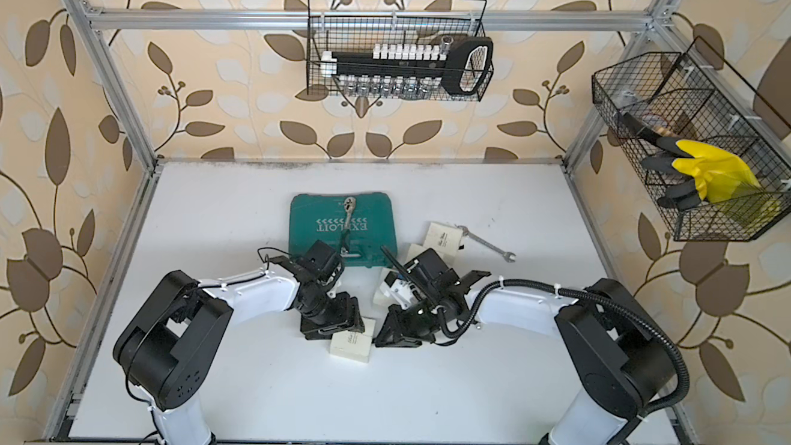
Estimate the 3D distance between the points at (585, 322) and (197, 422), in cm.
50.9
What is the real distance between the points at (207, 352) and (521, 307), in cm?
39.4
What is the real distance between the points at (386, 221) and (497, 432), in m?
0.486
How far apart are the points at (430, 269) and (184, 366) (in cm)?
43.8
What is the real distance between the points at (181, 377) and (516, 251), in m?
0.824
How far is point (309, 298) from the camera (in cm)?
71.1
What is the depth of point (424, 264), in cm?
75.9
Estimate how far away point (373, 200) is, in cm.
108.3
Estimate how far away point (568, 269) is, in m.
1.017
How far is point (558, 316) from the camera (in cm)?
50.2
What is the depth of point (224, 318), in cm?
48.6
